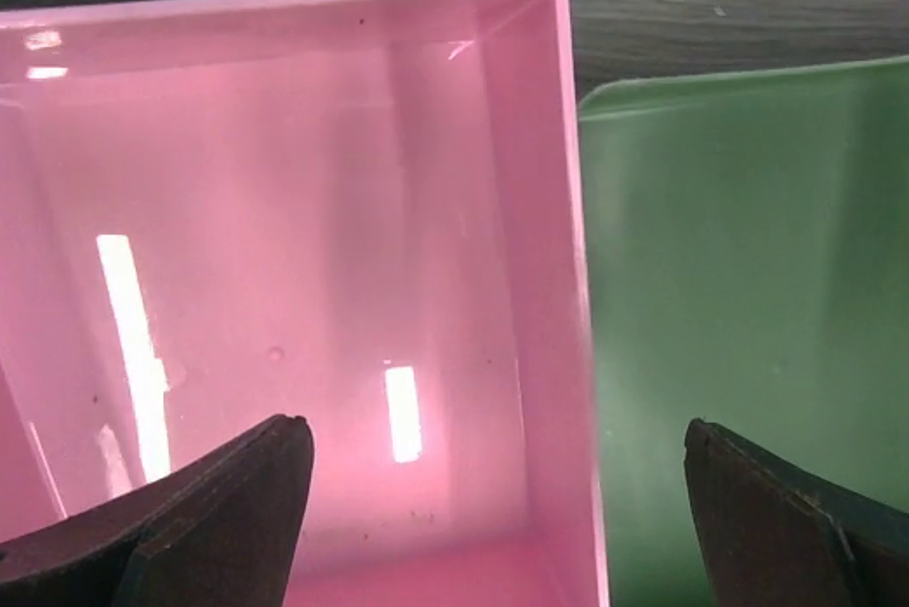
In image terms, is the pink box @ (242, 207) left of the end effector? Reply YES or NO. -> YES.
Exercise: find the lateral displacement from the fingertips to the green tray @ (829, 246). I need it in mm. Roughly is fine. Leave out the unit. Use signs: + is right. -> 112
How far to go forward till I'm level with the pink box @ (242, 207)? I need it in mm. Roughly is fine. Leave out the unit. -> 70
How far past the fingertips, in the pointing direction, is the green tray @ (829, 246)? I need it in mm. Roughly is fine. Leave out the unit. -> 92
